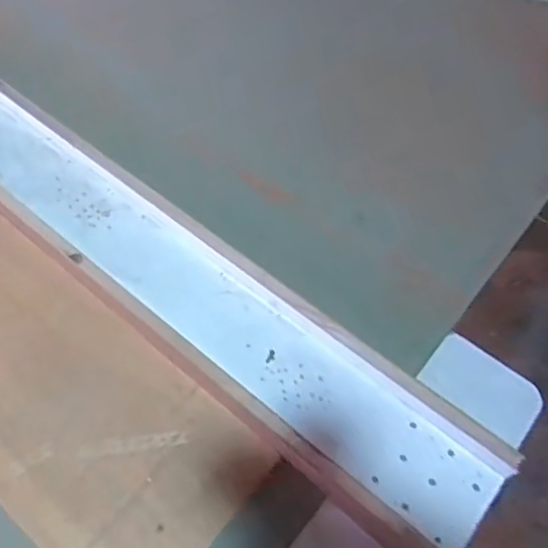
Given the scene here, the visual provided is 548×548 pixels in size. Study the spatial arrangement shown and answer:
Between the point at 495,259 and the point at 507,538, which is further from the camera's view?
the point at 507,538

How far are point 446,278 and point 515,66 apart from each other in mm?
378

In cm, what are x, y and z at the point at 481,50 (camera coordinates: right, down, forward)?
(30.6, -34.3, 96.4)

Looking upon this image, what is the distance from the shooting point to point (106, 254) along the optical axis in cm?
69.2

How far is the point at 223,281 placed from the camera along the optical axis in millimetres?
695

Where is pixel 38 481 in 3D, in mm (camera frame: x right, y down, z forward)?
(-237, 210, 547)

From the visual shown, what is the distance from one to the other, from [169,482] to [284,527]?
0.396 ft

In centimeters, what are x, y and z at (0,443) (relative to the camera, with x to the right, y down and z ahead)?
(-28.6, 17.8, 56.0)

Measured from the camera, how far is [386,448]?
2.054 feet

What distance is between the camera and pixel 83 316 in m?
0.650

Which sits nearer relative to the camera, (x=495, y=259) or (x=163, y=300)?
(x=163, y=300)

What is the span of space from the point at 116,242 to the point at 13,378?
0.681 feet

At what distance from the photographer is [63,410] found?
58.8 cm

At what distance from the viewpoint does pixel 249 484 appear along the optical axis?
1.936 feet

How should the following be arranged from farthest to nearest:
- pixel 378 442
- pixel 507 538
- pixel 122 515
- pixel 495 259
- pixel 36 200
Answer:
pixel 507 538, pixel 495 259, pixel 36 200, pixel 378 442, pixel 122 515

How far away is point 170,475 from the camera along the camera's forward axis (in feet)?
1.906

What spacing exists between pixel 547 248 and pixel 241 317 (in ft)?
4.810

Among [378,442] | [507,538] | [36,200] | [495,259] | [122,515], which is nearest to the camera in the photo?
[122,515]

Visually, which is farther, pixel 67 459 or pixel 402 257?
pixel 402 257

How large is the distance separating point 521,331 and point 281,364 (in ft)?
4.249

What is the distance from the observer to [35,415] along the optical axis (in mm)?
582

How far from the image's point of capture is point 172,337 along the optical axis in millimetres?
626

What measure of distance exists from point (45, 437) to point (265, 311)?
282 mm
